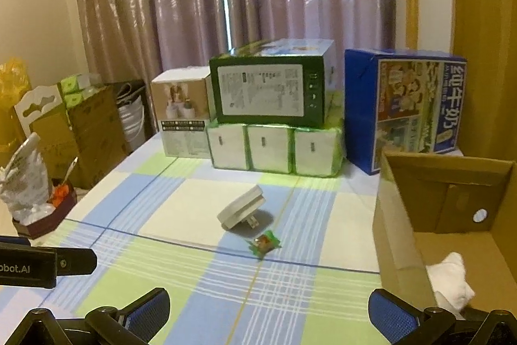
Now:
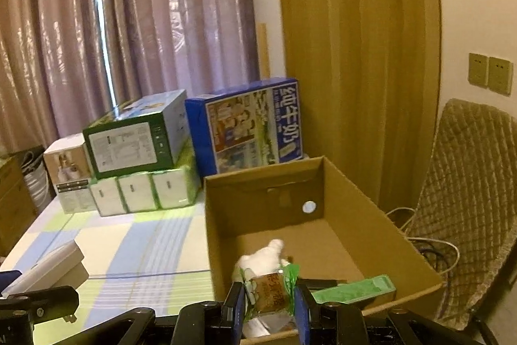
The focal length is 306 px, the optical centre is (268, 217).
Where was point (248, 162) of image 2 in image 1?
[407, 141]
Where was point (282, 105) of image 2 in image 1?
[450, 84]
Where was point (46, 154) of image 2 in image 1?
[154, 83]
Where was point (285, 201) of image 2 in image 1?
[462, 203]
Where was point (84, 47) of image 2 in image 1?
out of view
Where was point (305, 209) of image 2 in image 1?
[476, 217]
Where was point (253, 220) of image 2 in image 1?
[420, 217]
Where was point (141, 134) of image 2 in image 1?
[289, 78]
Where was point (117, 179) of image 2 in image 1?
[246, 127]
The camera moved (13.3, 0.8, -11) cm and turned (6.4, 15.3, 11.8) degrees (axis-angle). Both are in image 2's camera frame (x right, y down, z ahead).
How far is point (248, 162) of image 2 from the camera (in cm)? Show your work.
Same point in image 1: (407, 141)
Lens distortion: too large to triangulate
Estimated depth: about 71.6 cm
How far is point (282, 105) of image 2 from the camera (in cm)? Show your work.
Same point in image 1: (450, 84)
Lens distortion: too large to triangulate
Estimated depth: about 71.8 cm
